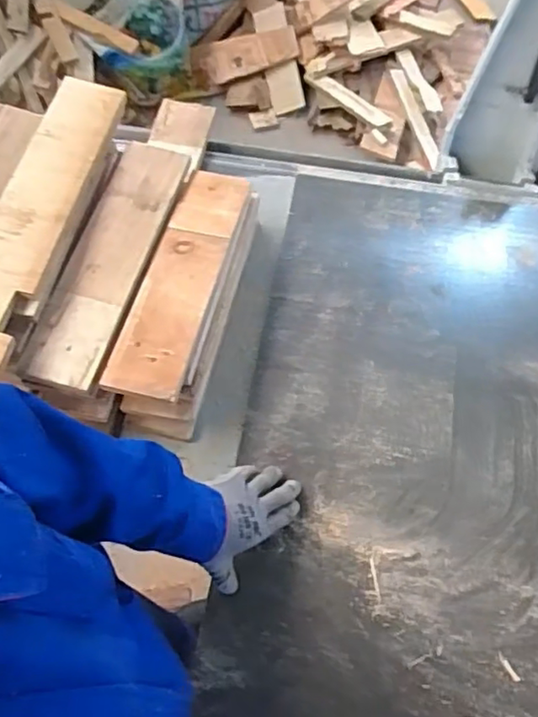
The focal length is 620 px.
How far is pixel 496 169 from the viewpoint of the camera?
44.02 inches

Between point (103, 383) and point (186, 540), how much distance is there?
0.220 meters

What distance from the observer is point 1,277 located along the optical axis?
2.399 feet

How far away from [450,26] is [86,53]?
1.249 m

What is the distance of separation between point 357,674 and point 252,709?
0.121 meters

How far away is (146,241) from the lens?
820mm

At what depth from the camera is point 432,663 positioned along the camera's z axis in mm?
668

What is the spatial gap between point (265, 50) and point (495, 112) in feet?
4.153

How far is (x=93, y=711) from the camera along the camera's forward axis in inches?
13.61

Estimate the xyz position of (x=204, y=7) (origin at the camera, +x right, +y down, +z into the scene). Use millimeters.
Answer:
(-214, -1162, 2166)

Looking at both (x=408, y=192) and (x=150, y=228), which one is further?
(x=408, y=192)

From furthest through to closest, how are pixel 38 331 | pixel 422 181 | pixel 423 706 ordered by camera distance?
pixel 422 181 → pixel 38 331 → pixel 423 706

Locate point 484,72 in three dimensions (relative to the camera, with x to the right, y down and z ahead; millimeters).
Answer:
(362, -476, 1067)

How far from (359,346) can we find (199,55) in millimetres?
1610

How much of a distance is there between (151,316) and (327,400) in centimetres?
25.4

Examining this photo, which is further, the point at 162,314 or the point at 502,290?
the point at 502,290

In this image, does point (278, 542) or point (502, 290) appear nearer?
point (278, 542)

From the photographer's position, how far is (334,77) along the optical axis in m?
2.153

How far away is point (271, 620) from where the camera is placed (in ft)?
2.250

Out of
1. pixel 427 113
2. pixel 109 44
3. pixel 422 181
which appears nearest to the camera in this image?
pixel 422 181

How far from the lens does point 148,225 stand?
32.69 inches

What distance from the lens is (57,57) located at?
1.939 m

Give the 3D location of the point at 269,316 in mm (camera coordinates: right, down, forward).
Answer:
(1, -59, 889)
